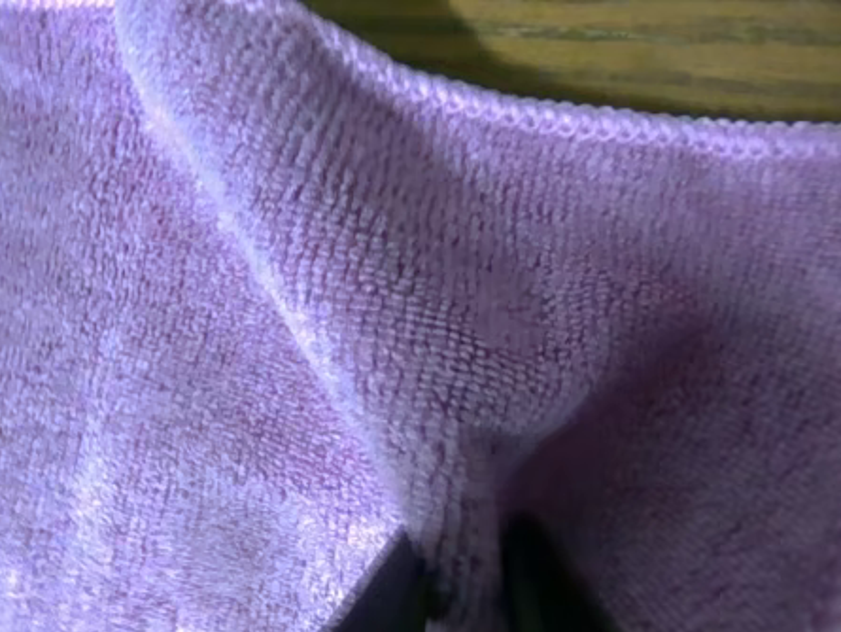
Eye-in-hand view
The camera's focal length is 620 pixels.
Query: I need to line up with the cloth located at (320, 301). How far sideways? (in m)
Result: left by 0.025m
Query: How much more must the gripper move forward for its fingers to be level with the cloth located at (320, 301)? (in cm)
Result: 2.4cm
